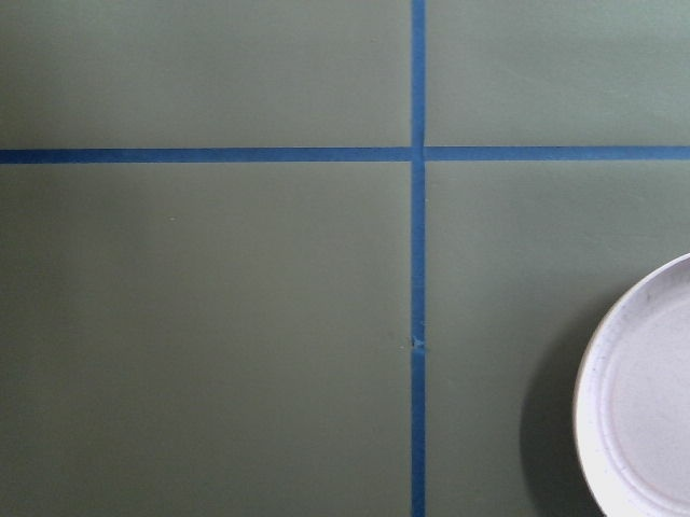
How much distance separates the camera from the surface at (266, 491)? No need to be exact.
Answer:
About 36 centimetres.
For this image, determine the depth of the surface at (168, 359). No need to be exact.
Answer:
About 35 centimetres.
What's the depth of the surface at (414, 337) in this frame? No need to be exact.
Answer:
About 36 centimetres.
Could you estimate how far the surface at (206, 333) is from the camera? No need to be exact.
Answer:
About 35 centimetres.
What distance separates the surface at (437, 237) from the camera? No need to be exact.
Answer:
About 35 centimetres.
How far back from the lens is the surface at (115, 169)? No need to be exact.
Answer:
About 35 centimetres.
what's the real distance the surface at (414, 337) to the surface at (115, 169)
No need to be exact.
Answer:
About 24 centimetres.
From the viewpoint of this shot, is the surface at (613, 309) under 18 centimetres away? Return a boolean.
Answer:
False
